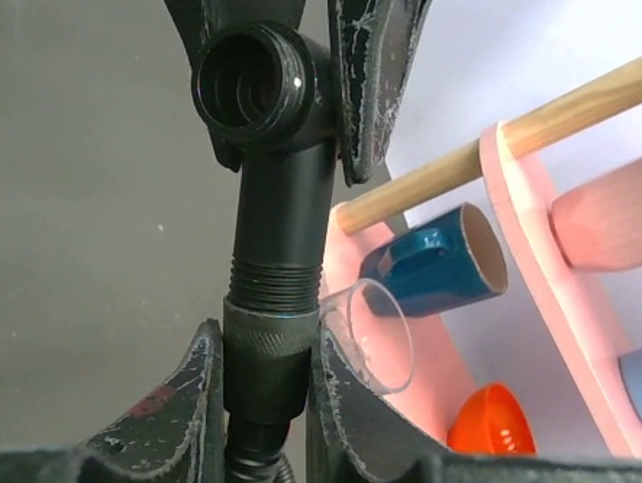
Input: Distance of point [36, 254] from the lens? Measure in cm.
Output: 30.8 cm
Input: Which is the more distant of point [164, 316] and point [229, 401]?
Output: Point [164, 316]
Input: Taking 30 cm as the threshold, is point [255, 64] beyond it from the camera? (yes/no)
Output: No
Input: Could you estimate how far point [632, 99] is from the camera? Measure in cm.
Output: 40.8 cm
